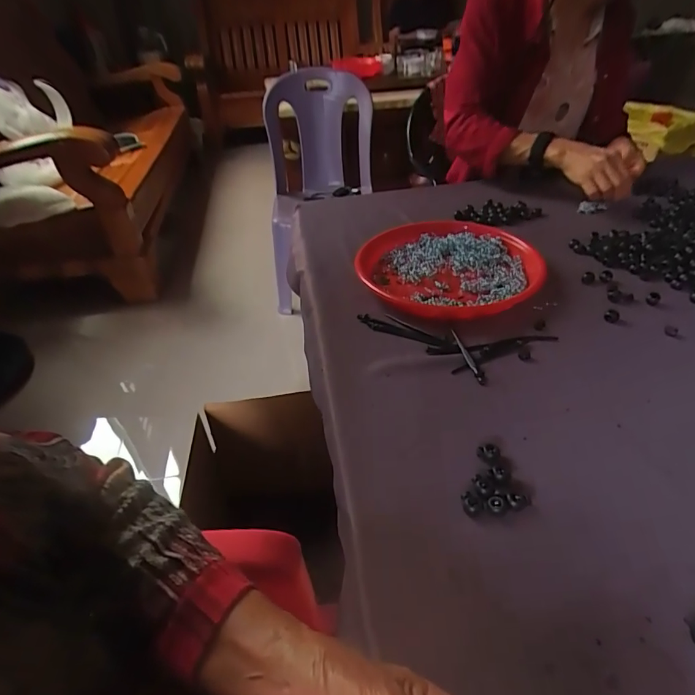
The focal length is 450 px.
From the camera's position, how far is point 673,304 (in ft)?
1.862

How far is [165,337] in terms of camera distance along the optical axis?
1543 mm

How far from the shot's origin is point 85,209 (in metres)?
1.426

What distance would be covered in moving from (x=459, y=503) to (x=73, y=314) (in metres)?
1.491

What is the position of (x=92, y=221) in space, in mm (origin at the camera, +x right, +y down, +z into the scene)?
(-812, -402, 1431)

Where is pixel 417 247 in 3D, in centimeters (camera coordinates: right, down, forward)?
(11.0, -15.7, 70.2)

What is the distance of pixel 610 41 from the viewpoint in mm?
920

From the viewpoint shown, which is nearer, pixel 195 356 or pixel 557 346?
pixel 557 346

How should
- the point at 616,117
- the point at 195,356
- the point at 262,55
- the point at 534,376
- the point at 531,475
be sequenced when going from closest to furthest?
the point at 531,475 → the point at 534,376 → the point at 616,117 → the point at 195,356 → the point at 262,55

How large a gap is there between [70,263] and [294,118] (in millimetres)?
925

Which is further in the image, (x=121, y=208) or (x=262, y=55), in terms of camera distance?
(x=262, y=55)

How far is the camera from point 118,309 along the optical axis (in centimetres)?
149.9

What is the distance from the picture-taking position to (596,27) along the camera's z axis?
893 millimetres

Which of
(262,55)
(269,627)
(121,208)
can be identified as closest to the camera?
(269,627)

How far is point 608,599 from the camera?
0.302 metres

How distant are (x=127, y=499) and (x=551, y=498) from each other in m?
0.327

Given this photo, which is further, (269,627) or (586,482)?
(586,482)

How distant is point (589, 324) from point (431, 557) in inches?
14.32

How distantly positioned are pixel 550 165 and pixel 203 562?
0.878 meters

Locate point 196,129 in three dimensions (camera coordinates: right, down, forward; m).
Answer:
(-0.856, -1.237, 2.541)

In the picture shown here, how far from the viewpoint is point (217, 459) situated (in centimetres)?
85.5

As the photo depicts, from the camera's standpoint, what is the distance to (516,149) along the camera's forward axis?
0.838m

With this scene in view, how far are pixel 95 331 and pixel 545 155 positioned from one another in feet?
4.586
